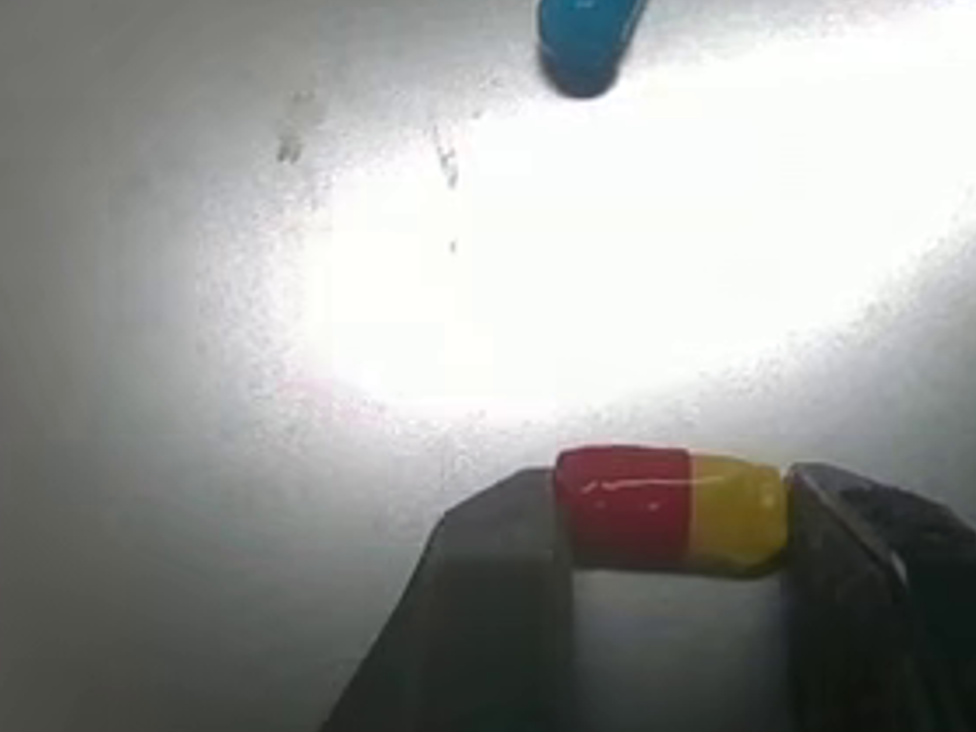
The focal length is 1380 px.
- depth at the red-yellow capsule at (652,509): 9.8 cm
